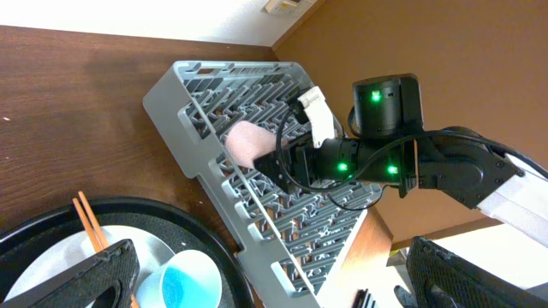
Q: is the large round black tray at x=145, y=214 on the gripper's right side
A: No.
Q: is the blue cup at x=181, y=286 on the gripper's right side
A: No.
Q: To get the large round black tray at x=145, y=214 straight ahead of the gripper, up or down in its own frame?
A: Down.
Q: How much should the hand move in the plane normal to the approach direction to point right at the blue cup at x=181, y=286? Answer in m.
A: 0.118 m to the left, then 0.235 m down.
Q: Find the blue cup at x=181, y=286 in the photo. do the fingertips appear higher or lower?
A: Higher.
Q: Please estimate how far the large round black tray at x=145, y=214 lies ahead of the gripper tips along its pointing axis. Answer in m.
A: 0.246 m.
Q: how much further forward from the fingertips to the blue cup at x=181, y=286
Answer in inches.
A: 6.8 in.
